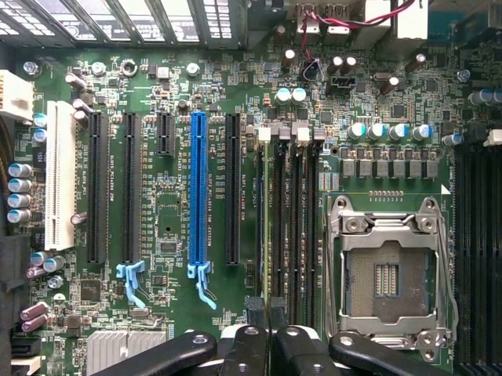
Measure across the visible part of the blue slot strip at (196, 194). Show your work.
Physical span ≈ 11.0 cm
Edge pixels: (193, 112), (202, 301)
Apparent span = sqrt((202 - 193)^2 + (301 - 112)^2) = 189 px
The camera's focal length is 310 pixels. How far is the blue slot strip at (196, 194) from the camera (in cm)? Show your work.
Distance = focal length * physical span / apparent span = 310 * 11.0 / 189 = 18.0 cm
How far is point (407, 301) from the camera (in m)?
0.19
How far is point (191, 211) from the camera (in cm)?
18.5
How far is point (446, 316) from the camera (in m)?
0.19
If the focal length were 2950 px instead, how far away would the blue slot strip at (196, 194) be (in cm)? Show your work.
Distance = focal length * physical span / apparent span = 2950 * 11.0 / 189 = 171.7 cm
